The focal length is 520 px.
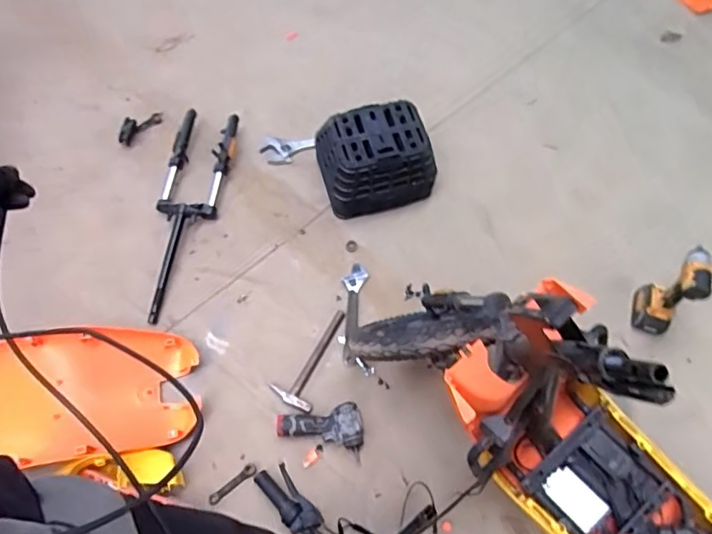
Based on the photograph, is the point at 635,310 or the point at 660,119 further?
the point at 660,119

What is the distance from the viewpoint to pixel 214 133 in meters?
1.654

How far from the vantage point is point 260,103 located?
167.7 centimetres

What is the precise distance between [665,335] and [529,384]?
30.63 inches

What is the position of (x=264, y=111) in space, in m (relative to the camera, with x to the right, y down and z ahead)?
(-0.293, -0.499, 1.667)

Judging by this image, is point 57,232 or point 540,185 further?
point 540,185

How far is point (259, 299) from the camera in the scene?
1443 mm

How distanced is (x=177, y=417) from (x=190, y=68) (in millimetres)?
1171

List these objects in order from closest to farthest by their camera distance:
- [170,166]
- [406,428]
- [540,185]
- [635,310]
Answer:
[406,428] → [635,310] → [170,166] → [540,185]

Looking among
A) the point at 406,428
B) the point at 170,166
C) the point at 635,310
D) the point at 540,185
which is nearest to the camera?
the point at 406,428

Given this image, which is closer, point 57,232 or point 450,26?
point 57,232

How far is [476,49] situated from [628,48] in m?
0.603

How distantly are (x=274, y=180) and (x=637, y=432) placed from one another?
1171 mm

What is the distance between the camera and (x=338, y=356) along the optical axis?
135.6 centimetres

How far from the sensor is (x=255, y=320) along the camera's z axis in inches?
55.70

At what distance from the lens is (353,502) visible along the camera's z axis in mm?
1196

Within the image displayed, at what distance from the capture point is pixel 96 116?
166.8 centimetres

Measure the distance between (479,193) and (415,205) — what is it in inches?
12.50

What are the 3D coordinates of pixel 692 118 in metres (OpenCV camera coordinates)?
(1.273, -0.562, 1.966)

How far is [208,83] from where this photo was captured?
170.3 cm

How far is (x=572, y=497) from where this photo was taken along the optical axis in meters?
1.028

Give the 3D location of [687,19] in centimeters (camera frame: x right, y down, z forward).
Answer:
(129.9, -97.1, 203.7)

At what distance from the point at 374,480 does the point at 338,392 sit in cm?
23.0
